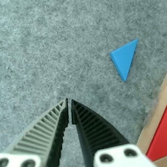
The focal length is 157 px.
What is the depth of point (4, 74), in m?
0.169
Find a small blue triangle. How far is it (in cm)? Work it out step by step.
Location: (125, 62)
Edges: (109, 54), (132, 60)
Size in pixels = √((132 - 109)² + (60 - 54)²) = 24 px
Actual size ≈ 2.5 cm
Depth = focal length · actual size / size in pixels = 157 · 2.5 / 24 = 16.4 cm
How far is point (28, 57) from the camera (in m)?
0.171
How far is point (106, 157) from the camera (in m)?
0.074
